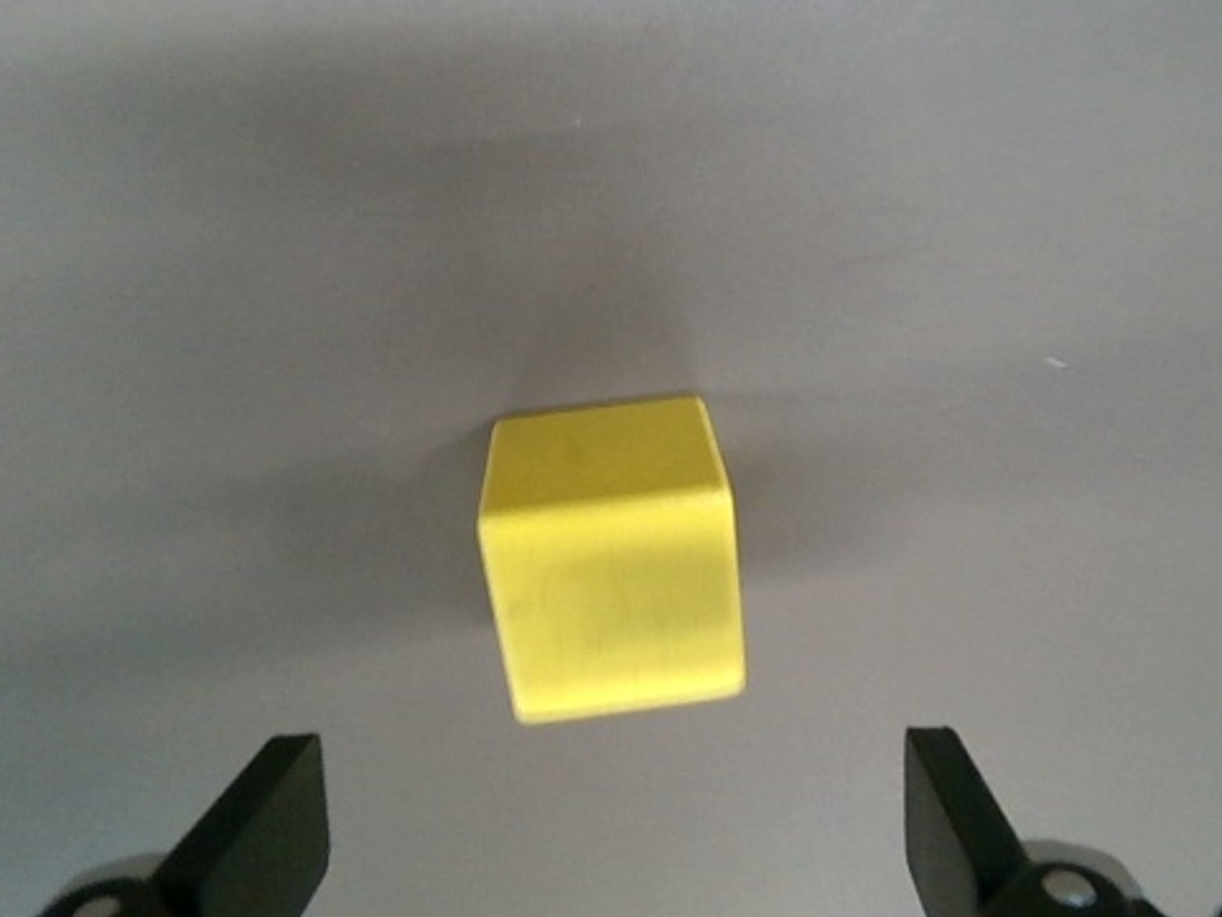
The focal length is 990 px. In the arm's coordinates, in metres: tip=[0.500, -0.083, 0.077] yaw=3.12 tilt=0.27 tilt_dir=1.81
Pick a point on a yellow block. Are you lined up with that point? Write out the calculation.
Yellow block: pixel (612, 559)
Going straight down, the gripper lands at: (611, 631)
Gap right in the image ≈ 0.001 m
Gap up in the image ≈ 0.016 m
Image right, in the arm's axes = (cos(yaw), sin(yaw)) = (cos(3.12), sin(3.12)) = (-1.000, 0.022)
Image up, in the arm's axes = (-sin(yaw), cos(yaw)) = (-0.022, -1.000)
Move = gap right × image right + gap up × image up = 0.001 × (-1.000, 0.022) + 0.016 × (-0.022, -1.000) = (-0.001, -0.016) m
Target = tip + move = (0.500, -0.083) + (-0.001, -0.016) = (0.499, -0.099) m
Length of the move = √((-0.001)² + (-0.016)²) = 0.016 m
Lined up (within 0.02 m)? 0.016 < 0.02, so yes
